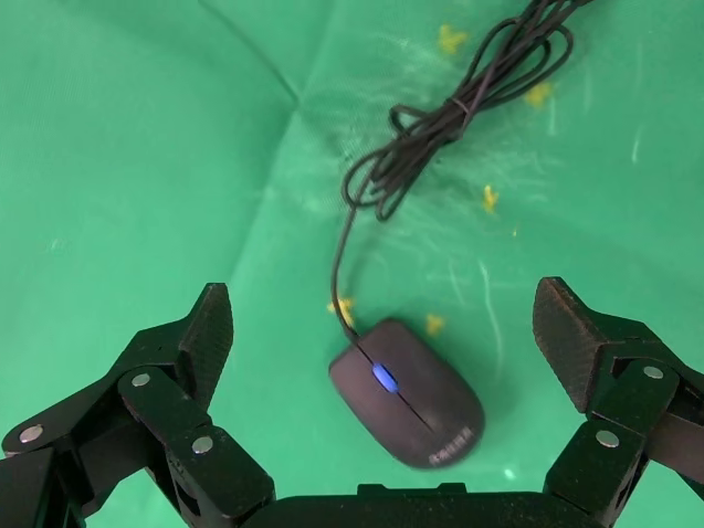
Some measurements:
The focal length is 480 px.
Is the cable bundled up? Yes, it's bundled up.
depth from camera for the mouse near (408, 394)
Answer in centimeters. Roughly is fine. Digits only. 28
What's the depth to pixel (311, 450)? Answer in centimeters. Roughly is fine. Digits only. 30
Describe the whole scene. A black computer mouse with a blue scroll wheel rests on a creased green surface dotted with yellow marks. Its black cable is bundled up and leads toward the top of the picture. The two jaws of a black gripper are open at the lower left and right.
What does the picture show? A dark wired computer mouse lies on a green surface between the open jaws of a black gripper.
